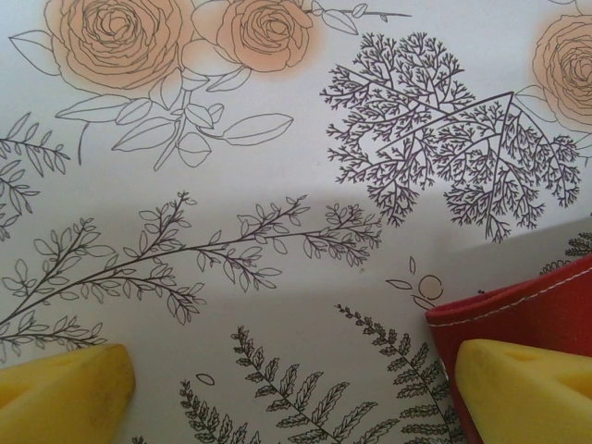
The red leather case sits 0.091 metres from the camera.
